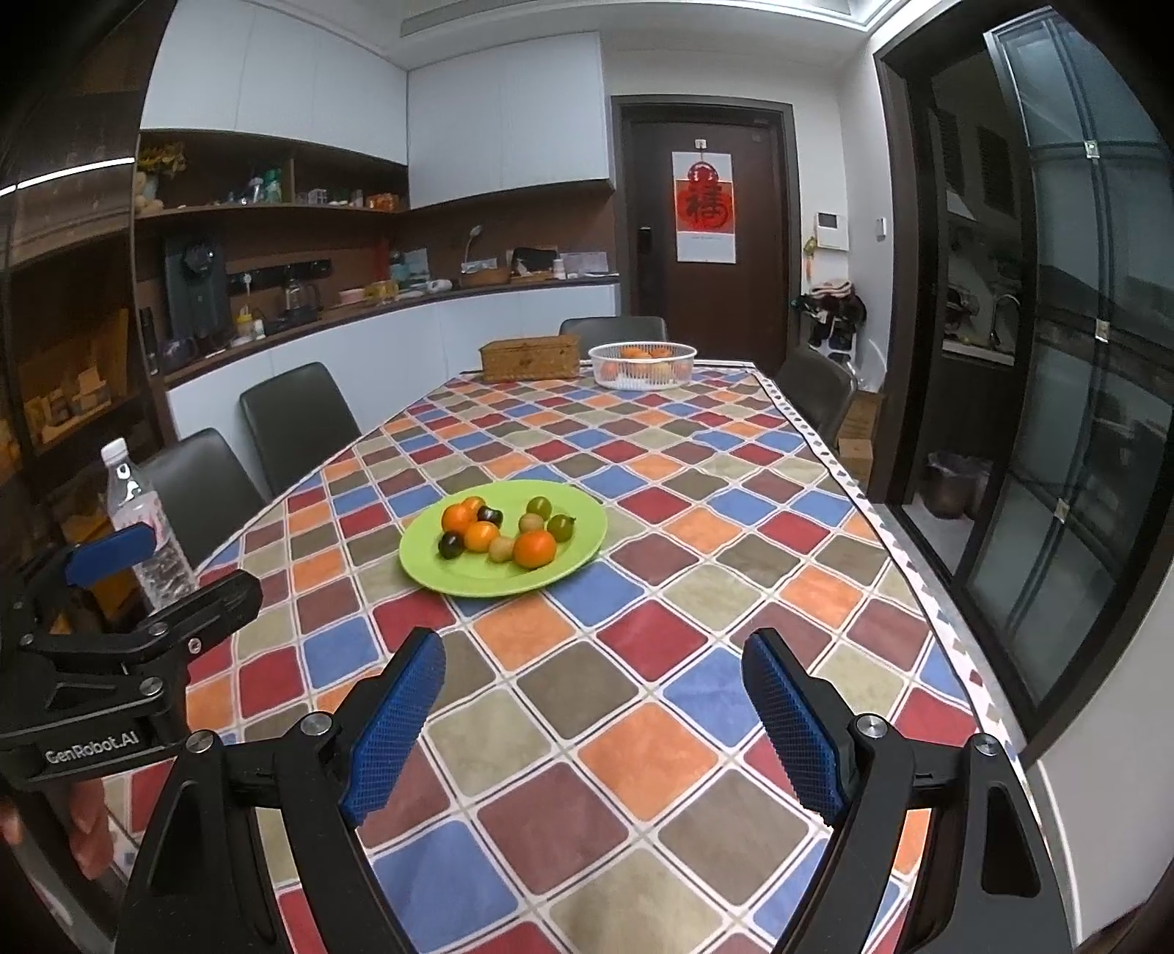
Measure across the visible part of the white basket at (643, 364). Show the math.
Physical size ≈ 23.3 cm
Edges: (591, 365), (693, 365)
Size in the image = 693 - 591 = 102 px
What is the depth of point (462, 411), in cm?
93.5
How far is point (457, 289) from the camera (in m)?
2.16
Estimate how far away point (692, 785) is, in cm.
23.0
